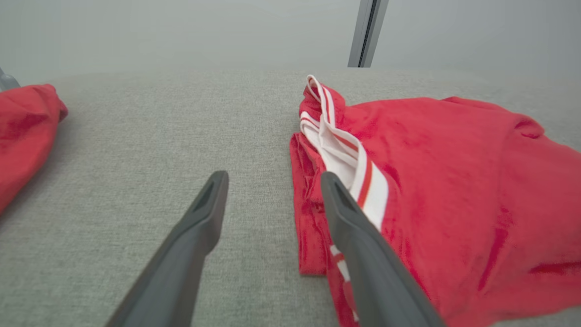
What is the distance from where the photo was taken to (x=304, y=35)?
60.8 centimetres

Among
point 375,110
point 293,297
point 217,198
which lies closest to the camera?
point 217,198

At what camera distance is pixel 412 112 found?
198mm

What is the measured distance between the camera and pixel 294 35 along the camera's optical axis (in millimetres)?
606

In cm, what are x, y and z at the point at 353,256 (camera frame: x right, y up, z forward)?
(1.9, -2.8, 7.3)

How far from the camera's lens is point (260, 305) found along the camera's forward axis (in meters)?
0.118

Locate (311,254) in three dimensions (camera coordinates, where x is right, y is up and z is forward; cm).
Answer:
(1.1, -4.9, 13.2)

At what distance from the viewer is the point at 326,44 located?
24.66 inches

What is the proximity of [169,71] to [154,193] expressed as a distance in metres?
0.248

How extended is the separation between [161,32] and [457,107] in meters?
0.655

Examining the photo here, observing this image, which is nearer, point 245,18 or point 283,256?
point 283,256

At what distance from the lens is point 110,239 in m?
0.139

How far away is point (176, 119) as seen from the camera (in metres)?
0.233

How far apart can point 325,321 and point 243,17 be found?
25.05 inches

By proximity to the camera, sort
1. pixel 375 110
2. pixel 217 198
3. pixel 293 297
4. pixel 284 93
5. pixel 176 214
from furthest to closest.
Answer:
pixel 284 93 > pixel 375 110 > pixel 176 214 > pixel 293 297 > pixel 217 198

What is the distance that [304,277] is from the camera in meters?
0.129

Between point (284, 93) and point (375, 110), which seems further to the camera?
point (284, 93)

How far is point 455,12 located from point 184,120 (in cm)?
71.2

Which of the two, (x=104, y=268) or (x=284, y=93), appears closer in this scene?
(x=104, y=268)

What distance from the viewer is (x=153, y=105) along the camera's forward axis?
0.257 metres

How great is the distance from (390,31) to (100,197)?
2.307ft

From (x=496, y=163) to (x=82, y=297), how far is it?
24.0 centimetres

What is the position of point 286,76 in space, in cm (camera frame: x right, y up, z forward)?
(-0.5, 12.3, 33.6)
